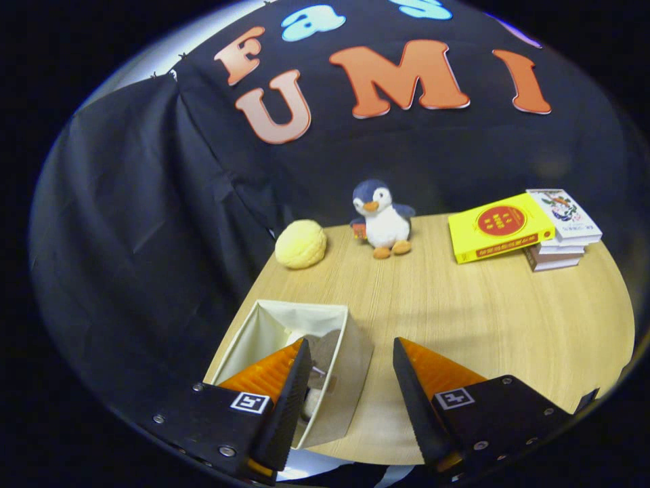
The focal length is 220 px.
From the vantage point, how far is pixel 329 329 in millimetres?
374

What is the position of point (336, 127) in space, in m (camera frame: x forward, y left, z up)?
(0.645, -0.028, 0.447)

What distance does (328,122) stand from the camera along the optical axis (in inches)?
25.25

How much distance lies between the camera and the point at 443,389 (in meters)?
0.07

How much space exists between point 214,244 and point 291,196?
0.45 meters

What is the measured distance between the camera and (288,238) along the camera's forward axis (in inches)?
24.92

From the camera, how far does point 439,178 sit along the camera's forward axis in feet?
2.09

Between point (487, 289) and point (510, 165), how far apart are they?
0.48 m

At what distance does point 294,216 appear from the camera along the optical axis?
1074 mm

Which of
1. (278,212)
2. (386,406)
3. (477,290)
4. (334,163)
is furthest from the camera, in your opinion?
(278,212)

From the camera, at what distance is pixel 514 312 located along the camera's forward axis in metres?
0.30

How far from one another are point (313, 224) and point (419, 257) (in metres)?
0.33

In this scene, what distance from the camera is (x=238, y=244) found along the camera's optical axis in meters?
1.04

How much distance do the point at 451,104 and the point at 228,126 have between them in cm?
85.7

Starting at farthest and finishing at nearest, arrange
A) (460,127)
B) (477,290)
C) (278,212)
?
(278,212), (460,127), (477,290)

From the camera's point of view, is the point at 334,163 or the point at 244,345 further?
the point at 334,163

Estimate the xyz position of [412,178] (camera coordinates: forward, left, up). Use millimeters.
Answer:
(682, -291, 258)

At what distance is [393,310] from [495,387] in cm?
41.1

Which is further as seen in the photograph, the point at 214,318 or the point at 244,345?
the point at 214,318

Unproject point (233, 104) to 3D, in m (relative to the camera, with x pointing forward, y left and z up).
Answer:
(0.683, 0.398, 0.657)

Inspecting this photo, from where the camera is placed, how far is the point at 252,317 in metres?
0.38

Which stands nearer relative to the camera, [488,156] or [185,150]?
[488,156]

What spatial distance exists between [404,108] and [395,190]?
1.110 ft
